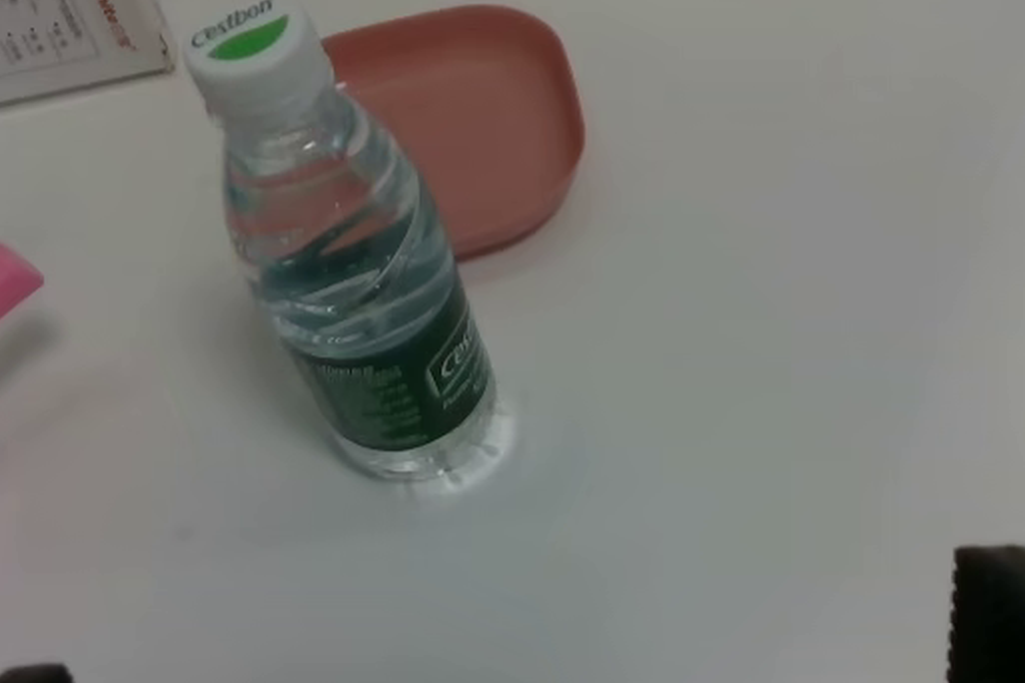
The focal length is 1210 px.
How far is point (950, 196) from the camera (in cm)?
41.8
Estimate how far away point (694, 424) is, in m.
0.376
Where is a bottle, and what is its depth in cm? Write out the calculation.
Position in the image: (342, 246)
Edges: (248, 282), (433, 208)
Size in the image = sqrt((433 - 248)**2 + (282 - 208)**2) = 199 px
Real size ~ 5.1 cm
Distance from the camera = focal length * real size / size in the image = 1210 * 5.1 / 199 = 31.0 cm
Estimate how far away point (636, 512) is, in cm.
36.0
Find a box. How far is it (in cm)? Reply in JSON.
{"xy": [4, 16], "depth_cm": 49.3}
